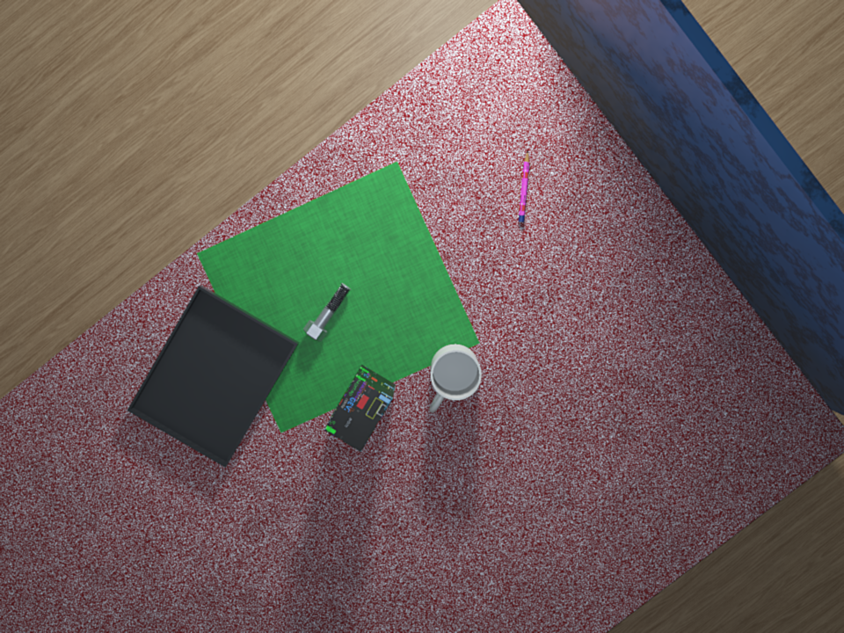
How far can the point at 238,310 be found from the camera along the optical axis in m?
1.882

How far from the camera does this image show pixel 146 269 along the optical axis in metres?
2.553

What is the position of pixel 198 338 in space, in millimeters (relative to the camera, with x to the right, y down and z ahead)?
(-367, 35, 1908)

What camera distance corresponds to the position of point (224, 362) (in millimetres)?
1911

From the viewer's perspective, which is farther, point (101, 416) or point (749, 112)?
point (101, 416)

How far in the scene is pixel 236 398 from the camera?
1.915 metres

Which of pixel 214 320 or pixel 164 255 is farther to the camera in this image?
pixel 164 255

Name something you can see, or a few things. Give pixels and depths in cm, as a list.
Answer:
- bolt [326,315]: 188.1 cm
- tray [213,375]: 191.3 cm

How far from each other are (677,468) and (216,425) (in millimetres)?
765

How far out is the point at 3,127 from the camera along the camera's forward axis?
2531mm

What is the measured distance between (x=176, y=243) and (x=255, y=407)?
0.751m

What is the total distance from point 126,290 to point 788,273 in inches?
57.32

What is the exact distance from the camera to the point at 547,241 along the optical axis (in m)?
1.895

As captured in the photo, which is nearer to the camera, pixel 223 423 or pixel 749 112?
pixel 749 112

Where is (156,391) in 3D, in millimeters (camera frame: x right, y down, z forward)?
(-437, 124, 1915)

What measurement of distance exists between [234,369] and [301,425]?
0.143 metres

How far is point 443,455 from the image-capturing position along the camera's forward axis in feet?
6.312

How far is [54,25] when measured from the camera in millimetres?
2513
